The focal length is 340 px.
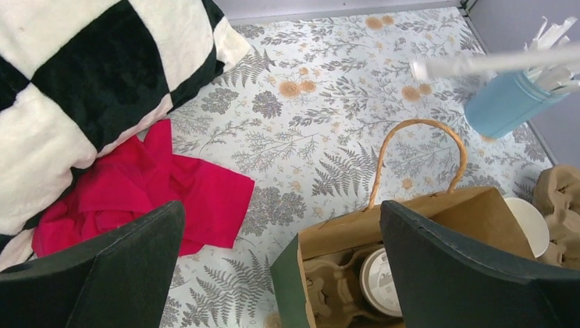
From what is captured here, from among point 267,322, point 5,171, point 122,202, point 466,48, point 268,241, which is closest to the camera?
point 5,171

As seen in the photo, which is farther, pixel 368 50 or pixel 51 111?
pixel 368 50

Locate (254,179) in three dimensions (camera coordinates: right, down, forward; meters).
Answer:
(-0.061, 0.027, 0.584)

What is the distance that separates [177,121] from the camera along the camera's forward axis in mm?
605

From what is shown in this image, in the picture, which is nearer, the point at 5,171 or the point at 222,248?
the point at 5,171

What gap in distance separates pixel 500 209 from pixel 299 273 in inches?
8.33

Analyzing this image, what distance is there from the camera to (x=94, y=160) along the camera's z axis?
49.9cm

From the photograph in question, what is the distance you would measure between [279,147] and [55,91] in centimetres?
35.1

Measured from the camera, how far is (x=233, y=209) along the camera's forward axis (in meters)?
0.55

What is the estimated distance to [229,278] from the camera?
514 millimetres

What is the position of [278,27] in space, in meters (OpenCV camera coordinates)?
(-0.026, -0.300, 0.734)

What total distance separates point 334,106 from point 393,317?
393 mm

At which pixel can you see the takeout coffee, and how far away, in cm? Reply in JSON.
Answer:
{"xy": [382, 282], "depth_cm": 43.8}

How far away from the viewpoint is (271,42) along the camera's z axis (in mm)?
714

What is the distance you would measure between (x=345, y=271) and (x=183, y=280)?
0.24m

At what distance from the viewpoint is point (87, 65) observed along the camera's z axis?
391 mm

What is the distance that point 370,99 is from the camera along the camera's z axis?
0.69m

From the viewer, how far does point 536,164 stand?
0.69 m
